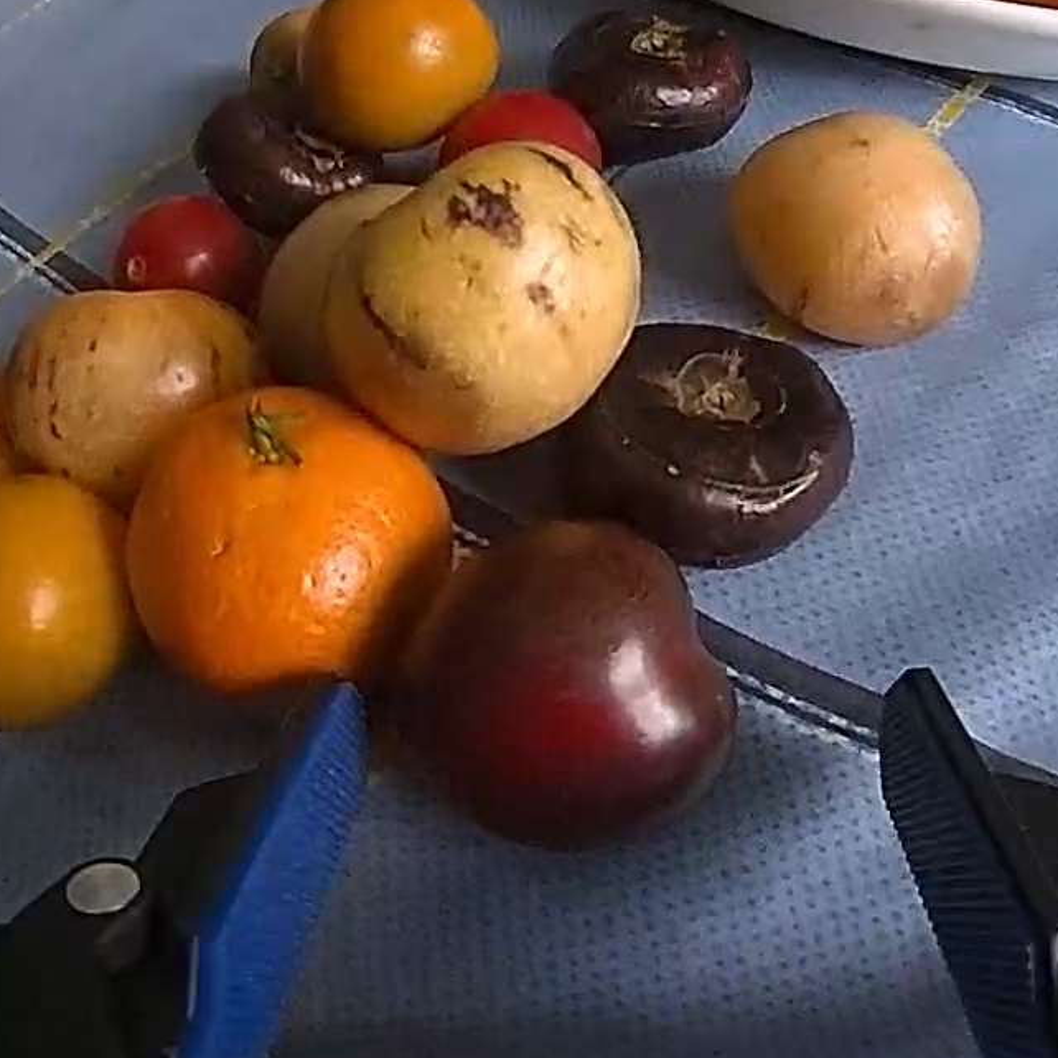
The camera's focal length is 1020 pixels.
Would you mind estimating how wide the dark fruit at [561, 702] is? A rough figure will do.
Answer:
4 centimetres
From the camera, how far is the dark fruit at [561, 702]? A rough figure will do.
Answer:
11 centimetres
